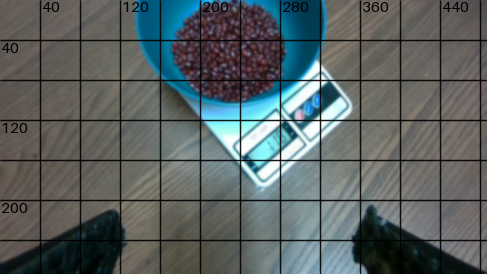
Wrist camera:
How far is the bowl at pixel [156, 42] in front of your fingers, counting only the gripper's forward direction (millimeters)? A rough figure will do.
around 182 millimetres

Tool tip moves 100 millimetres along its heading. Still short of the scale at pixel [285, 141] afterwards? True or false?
true

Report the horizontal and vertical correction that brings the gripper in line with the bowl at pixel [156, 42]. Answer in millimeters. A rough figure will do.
left by 85 millimetres, up by 51 millimetres

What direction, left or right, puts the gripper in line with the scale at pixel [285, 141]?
right

